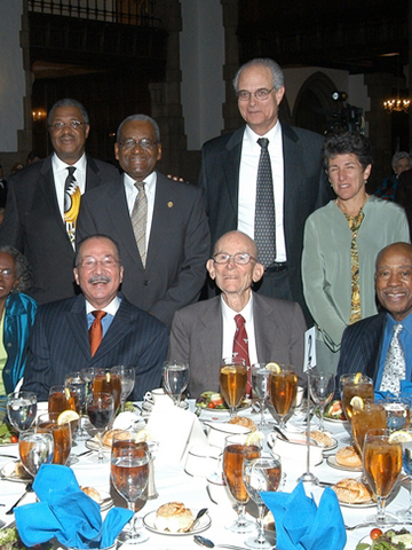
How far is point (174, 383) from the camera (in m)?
2.312
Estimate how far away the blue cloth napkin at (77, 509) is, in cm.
144.2
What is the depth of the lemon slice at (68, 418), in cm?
203.1
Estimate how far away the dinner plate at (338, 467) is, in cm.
198.7
